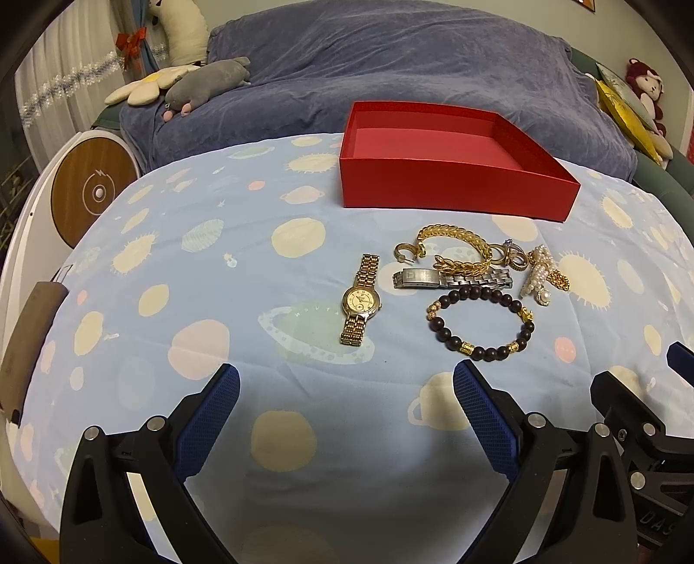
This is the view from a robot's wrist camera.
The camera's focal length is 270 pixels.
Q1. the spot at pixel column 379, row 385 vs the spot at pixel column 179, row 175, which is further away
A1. spot at pixel column 179, row 175

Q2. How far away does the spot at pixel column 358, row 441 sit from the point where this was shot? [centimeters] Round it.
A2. 12

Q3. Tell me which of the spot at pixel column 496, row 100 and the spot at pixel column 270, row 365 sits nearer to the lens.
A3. spot at pixel column 270, row 365

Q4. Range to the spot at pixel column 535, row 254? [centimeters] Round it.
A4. 18

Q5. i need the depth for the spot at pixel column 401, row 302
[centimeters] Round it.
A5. 17

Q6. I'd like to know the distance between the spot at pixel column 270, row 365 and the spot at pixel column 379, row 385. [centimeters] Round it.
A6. 6

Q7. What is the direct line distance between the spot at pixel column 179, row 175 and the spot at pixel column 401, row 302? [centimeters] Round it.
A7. 41

